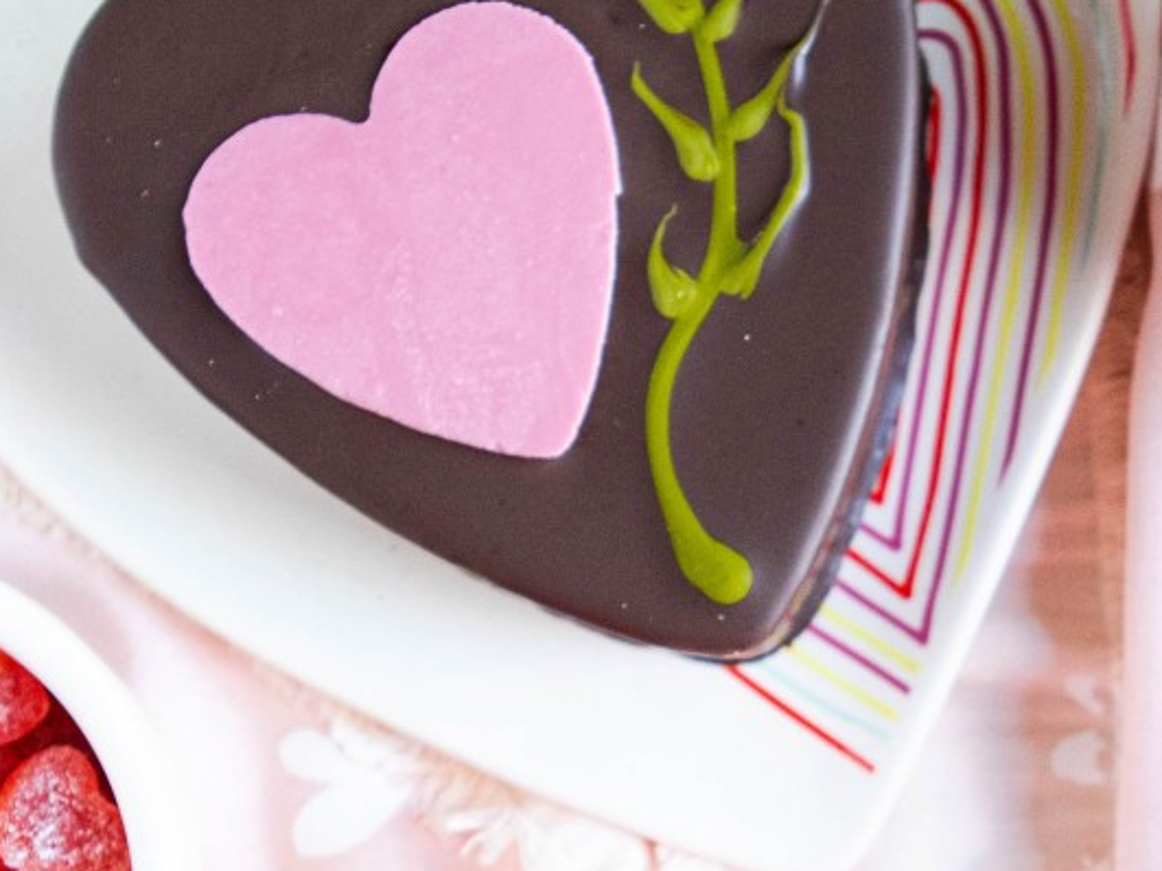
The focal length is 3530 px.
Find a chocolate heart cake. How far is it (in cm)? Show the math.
Position in the image: (545, 198)
Endpoints: (62, 108), (913, 261)
Apparent size = sqrt((913 - 62)^2 + (261 - 108)^2) = 865 px
Physical size: about 10.6 cm
Depth = focal length * physical size / apparent size = 3530 * 10.6 / 865 = 43.3 cm
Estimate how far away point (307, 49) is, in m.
0.432
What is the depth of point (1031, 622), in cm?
47.1
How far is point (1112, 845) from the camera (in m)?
0.466
